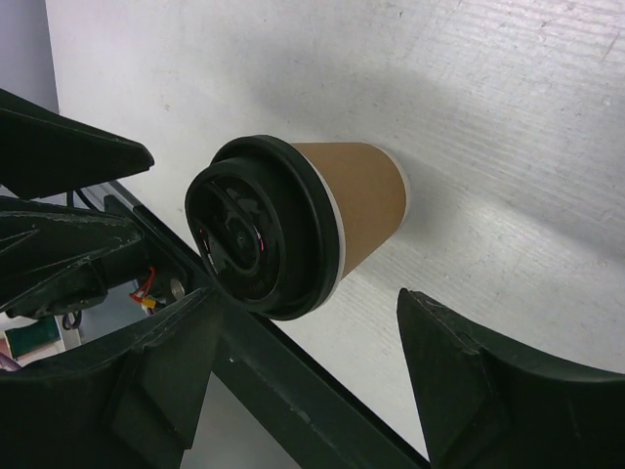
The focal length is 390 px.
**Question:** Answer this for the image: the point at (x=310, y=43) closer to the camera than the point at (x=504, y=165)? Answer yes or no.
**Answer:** No.

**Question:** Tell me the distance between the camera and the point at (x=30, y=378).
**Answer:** 5.3 centimetres.

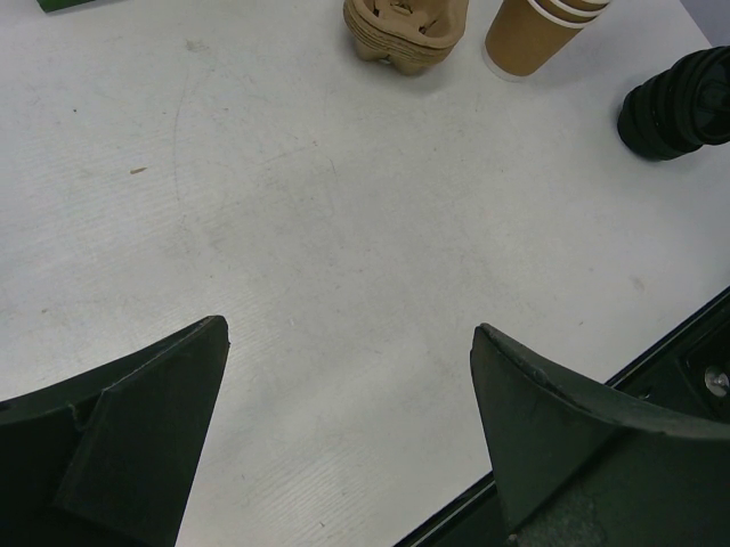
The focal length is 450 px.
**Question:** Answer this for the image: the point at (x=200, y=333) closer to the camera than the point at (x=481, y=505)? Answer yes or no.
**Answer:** Yes.

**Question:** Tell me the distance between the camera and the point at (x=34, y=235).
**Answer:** 32.1 centimetres.

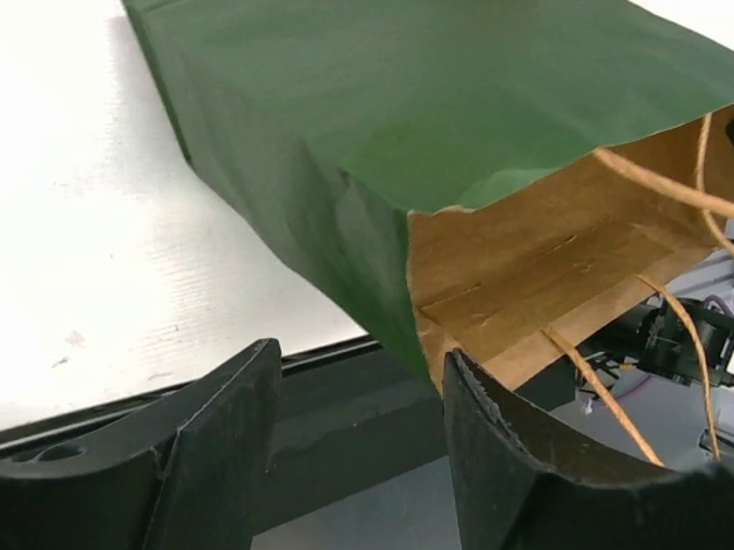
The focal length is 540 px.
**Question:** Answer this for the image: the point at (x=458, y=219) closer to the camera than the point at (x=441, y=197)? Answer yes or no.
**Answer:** No.

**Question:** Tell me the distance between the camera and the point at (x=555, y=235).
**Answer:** 29.3 centimetres.

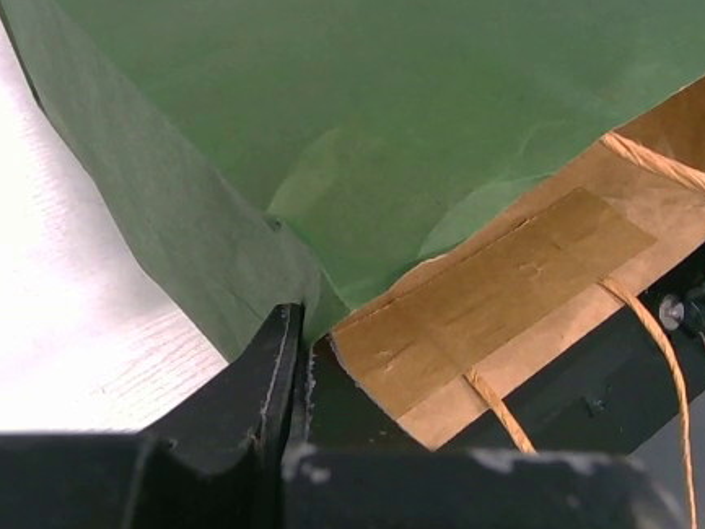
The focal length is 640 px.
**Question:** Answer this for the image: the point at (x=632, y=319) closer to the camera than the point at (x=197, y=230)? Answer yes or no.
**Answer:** No.

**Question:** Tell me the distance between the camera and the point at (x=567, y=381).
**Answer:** 50.3 centimetres.

